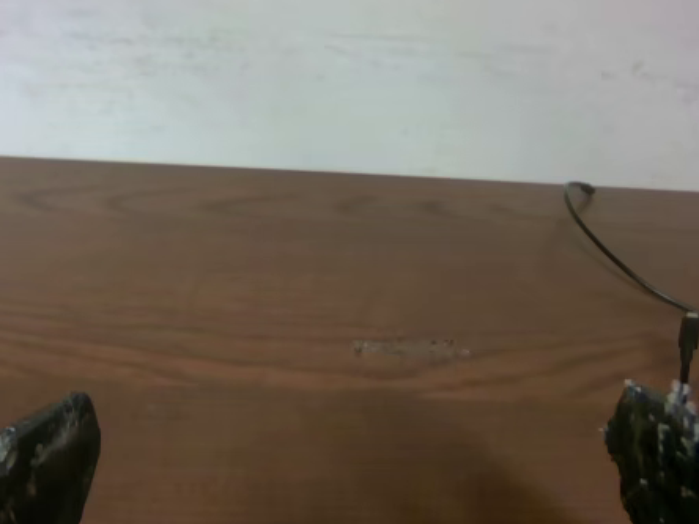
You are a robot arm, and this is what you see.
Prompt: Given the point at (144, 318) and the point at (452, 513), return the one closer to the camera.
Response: The point at (452, 513)

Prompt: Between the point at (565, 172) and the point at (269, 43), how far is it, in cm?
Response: Roughly 37.2 centimeters

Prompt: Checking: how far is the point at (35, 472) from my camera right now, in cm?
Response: Roughly 7.9 centimeters

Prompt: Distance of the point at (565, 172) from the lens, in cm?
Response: Roughly 61.0 centimeters

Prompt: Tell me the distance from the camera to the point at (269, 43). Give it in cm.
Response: Roughly 53.6 centimeters

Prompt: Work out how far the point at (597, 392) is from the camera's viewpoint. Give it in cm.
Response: Roughly 33.2 centimeters

